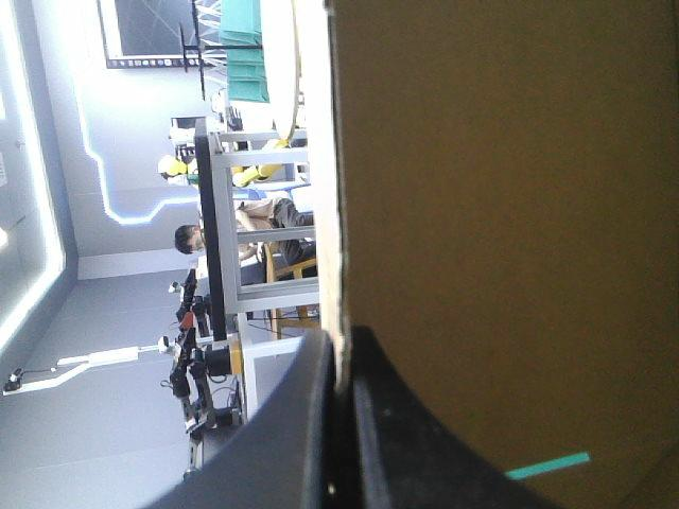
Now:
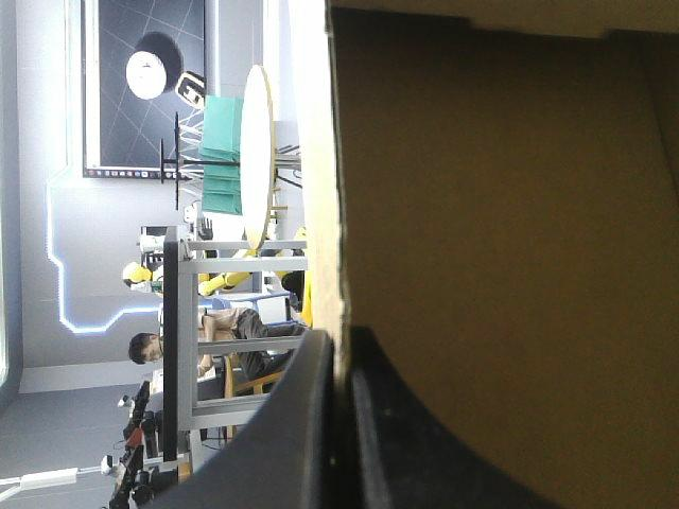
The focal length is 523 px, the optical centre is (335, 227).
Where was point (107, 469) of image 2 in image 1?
[164, 348]
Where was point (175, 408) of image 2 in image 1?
[221, 294]
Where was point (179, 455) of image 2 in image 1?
[229, 335]
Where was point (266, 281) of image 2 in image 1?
[300, 169]
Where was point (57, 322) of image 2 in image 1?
[103, 214]
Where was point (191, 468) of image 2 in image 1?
[241, 346]
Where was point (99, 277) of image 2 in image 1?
[136, 170]
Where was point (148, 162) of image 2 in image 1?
[169, 49]
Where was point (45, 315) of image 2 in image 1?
[91, 207]
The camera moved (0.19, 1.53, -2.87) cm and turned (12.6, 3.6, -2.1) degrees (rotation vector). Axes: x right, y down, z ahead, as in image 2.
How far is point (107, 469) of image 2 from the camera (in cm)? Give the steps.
In image 1: (164, 348)
Lens distortion: small
With the camera's turn undone = (164, 348) rotated by (-12.6, -3.6, 2.1) degrees = (104, 475)
Parallax in y = 475 - 469 = 6 px, too small to triangulate
Estimated depth: about 199.6 cm
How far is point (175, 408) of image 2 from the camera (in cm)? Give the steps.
In image 1: (221, 294)
Lens distortion: small
With the camera's turn undone = (221, 294) rotated by (-12.6, -3.6, 2.1) degrees = (174, 413)
Parallax in y = 413 - 408 = 5 px, too small to triangulate
Estimated depth: about 201.4 cm
